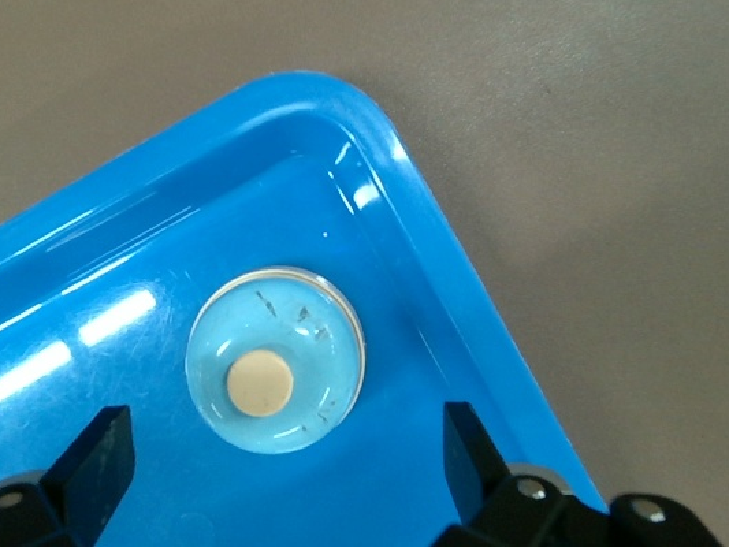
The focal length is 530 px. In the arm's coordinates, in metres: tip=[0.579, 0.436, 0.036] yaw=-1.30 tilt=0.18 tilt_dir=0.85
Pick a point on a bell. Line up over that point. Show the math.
Bell: pixel (274, 357)
Going straight down, the gripper lands at: (287, 410)
Error right in the image ≈ -0.003 m
Error up in the image ≈ 0.018 m
Image right, in the arm's axes = (cos(yaw), sin(yaw)) = (cos(-1.30), sin(-1.30)) = (0.267, -0.964)
Image up, in the arm's axes = (-sin(yaw), cos(yaw)) = (0.964, 0.267)
Move = error right · image right + error up · image up = -0.003 · (0.267, -0.964) + 0.018 · (0.964, 0.267) = (0.017, 0.008) m
Target = tip + move = (0.579, 0.436) + (0.017, 0.008) = (0.596, 0.444) m
Length of the move = √(0.017² + 0.008²) = 0.019 m
Lined up before moving (within 0.02 m)? 0.019 < 0.02, so yes
